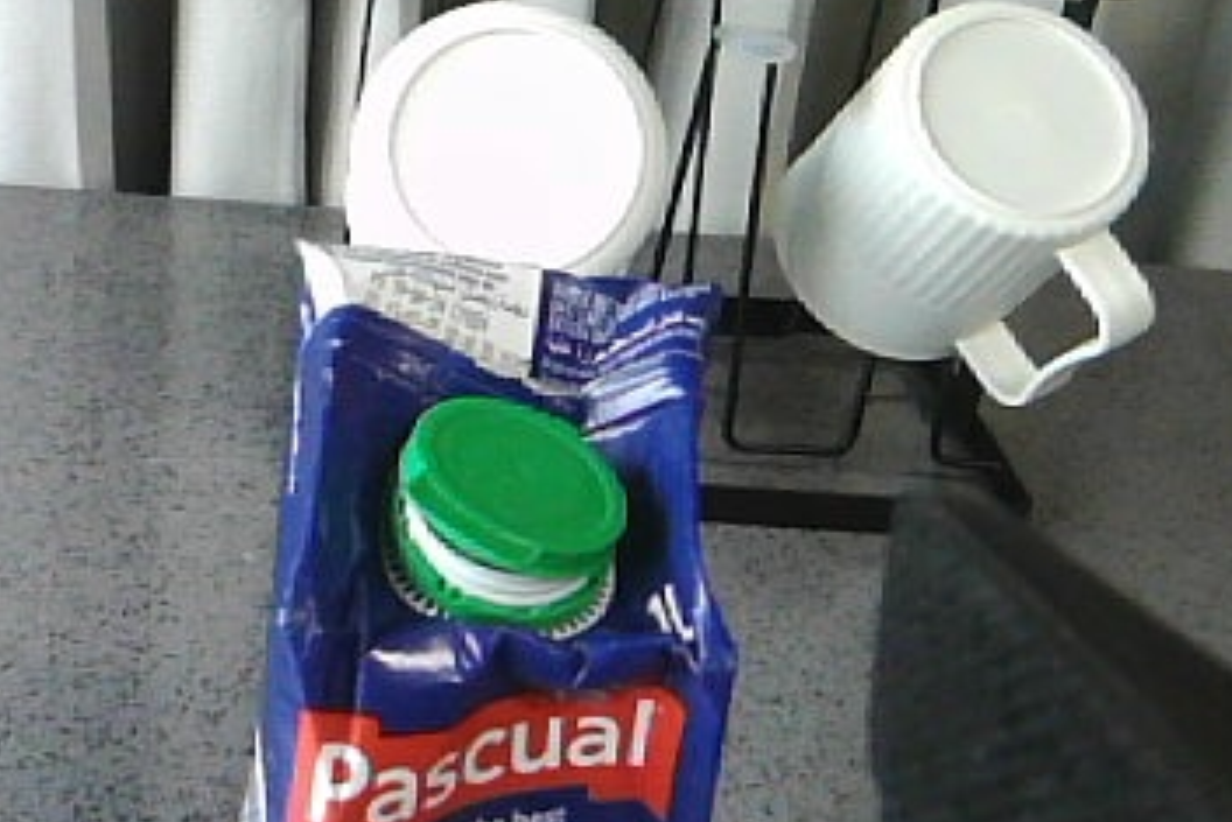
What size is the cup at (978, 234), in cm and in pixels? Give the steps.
True size ≈ 11.2 cm
Edge pixels: (876, 351), (1124, 70)
Apparent size = √((1124 − 876)² + (351 − 70)²) = 375 px
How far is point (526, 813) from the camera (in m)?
0.223
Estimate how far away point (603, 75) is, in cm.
45.2
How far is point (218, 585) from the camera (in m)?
0.491
